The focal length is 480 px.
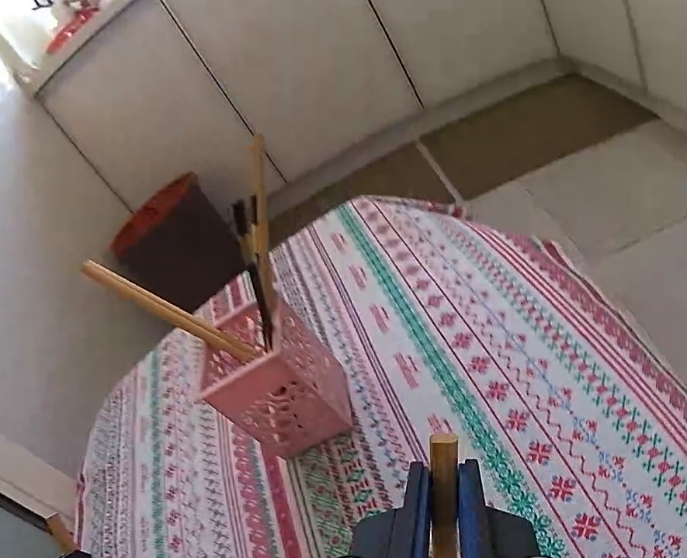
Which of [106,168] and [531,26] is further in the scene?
[106,168]

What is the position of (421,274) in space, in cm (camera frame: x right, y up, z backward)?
(7.2, 0.5, -44.0)

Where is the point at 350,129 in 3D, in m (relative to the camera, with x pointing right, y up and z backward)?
(0.006, 0.388, -1.209)

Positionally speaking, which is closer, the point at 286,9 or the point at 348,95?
the point at 286,9

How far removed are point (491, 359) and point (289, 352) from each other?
0.471 feet

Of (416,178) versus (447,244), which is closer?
(447,244)

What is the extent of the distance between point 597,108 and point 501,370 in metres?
0.949

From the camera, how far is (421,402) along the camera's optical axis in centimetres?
33.6

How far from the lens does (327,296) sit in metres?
0.486

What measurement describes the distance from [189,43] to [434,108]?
2.122 feet

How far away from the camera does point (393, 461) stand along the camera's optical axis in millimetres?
312

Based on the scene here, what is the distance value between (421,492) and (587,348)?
0.240m

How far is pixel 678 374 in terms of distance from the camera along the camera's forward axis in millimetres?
474

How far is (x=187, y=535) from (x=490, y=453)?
27.9cm

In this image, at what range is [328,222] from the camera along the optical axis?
0.577 meters

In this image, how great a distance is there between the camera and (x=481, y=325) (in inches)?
13.99

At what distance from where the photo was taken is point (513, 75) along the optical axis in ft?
3.785

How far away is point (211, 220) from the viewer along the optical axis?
1.089 m

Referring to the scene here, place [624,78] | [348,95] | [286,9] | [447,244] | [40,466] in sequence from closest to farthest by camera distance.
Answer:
[447,244]
[40,466]
[624,78]
[286,9]
[348,95]

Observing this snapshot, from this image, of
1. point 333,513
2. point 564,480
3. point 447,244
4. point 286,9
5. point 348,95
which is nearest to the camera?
point 564,480

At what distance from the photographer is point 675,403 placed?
23.2 centimetres

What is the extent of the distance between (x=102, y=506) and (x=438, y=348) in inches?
17.31

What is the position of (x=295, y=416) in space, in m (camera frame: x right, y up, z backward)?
(-0.037, -0.098, -0.337)
